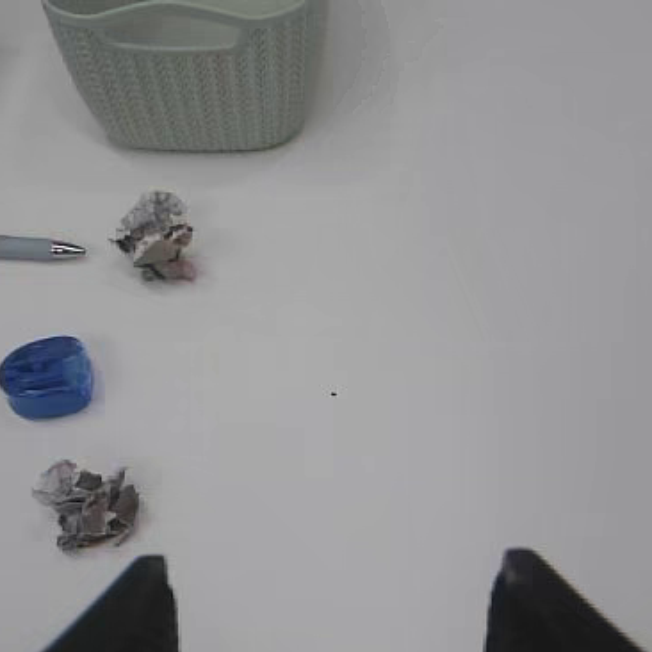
- How deep is the paper scrap at (97, 508) relative to the fingertips, in the gripper's pointing direction, in mm? A rough figure will do.
- approx. 212 mm
- What forward advance puts the fingertips level with the basket at (177, 75), in mm? A rough figure will do.
- approx. 401 mm
- In the gripper's own frame, what is the left/right and up/down move toward the basket at (177, 75), in mm? A rough figure will do.
- 74 mm left, 34 mm up
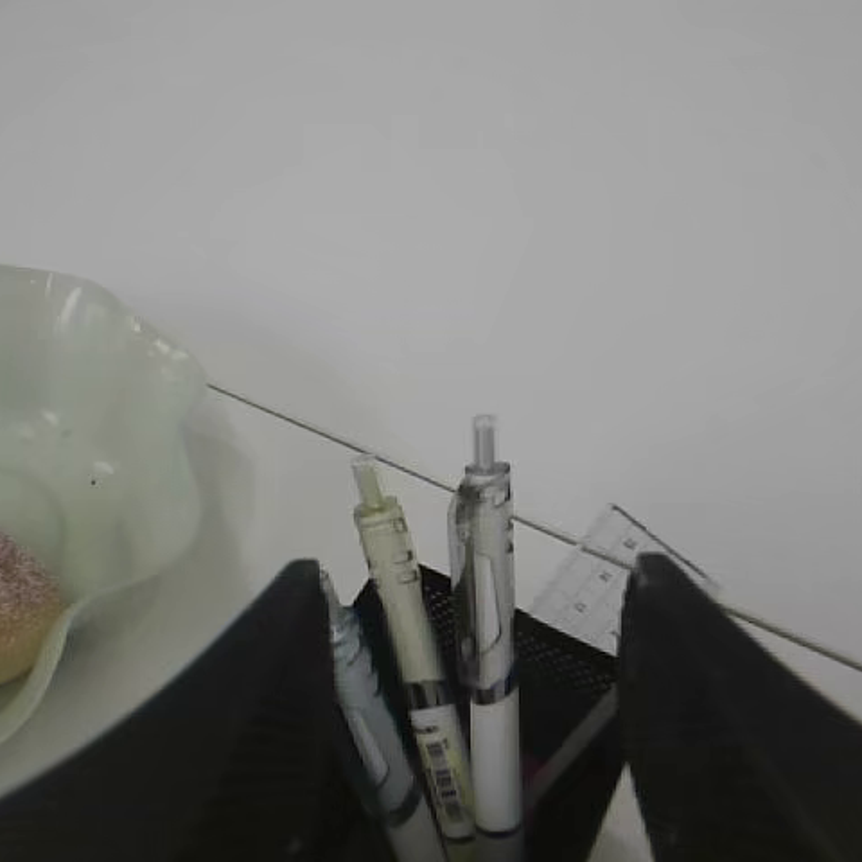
- How deep is the pen holder at (570, 728) relative to the fingertips, in the gripper's pointing direction, in mm? A rough figure will do.
- approx. 62 mm
- In the gripper's own frame, what is the left/right and up/down move toward the pen holder at (570, 728), in mm? A rough figure will do.
- 25 mm right, 89 mm down
